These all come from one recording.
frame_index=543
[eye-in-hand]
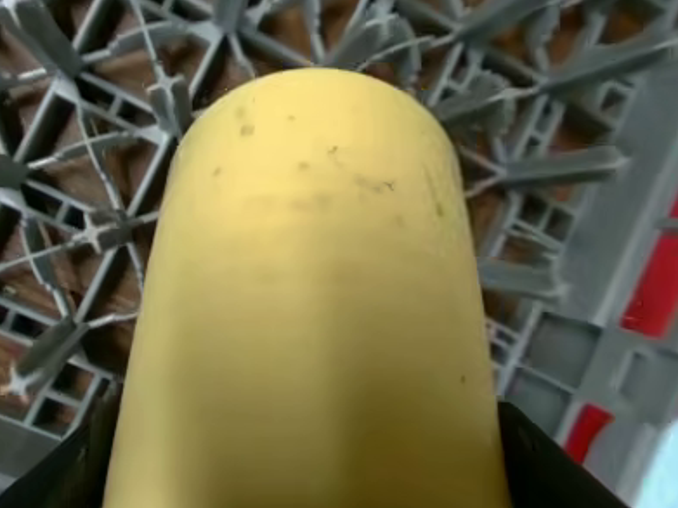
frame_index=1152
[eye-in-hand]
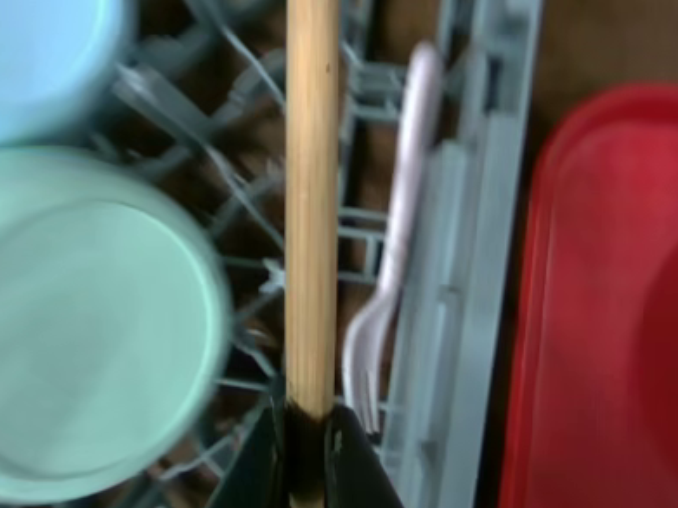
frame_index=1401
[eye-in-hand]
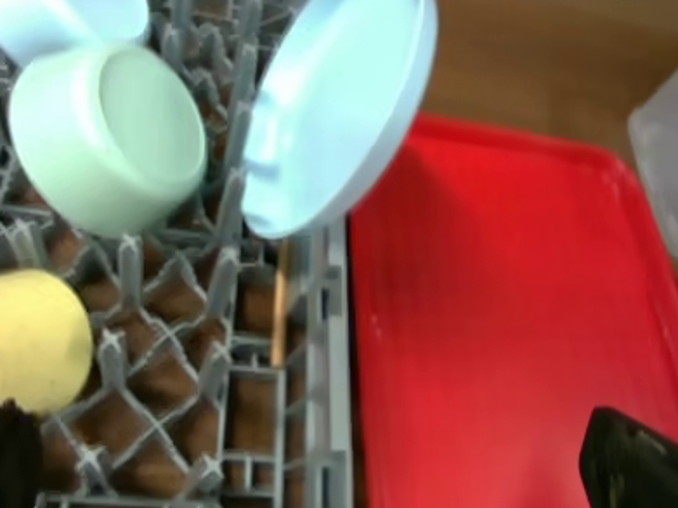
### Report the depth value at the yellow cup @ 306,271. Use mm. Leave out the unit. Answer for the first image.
78

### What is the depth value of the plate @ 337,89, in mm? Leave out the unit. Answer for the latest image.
368

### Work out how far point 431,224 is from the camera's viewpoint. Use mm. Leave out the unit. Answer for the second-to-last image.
206

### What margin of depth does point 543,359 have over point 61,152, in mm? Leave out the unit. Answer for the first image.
62

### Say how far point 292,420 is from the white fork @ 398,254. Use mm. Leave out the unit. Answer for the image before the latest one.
136

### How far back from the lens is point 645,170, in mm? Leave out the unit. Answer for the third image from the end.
272

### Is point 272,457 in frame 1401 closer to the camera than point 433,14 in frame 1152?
nope

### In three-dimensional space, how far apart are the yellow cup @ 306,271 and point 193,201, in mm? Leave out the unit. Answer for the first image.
25

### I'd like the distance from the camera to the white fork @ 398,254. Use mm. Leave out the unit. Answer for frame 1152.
217

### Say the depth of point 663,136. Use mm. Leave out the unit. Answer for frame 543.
271

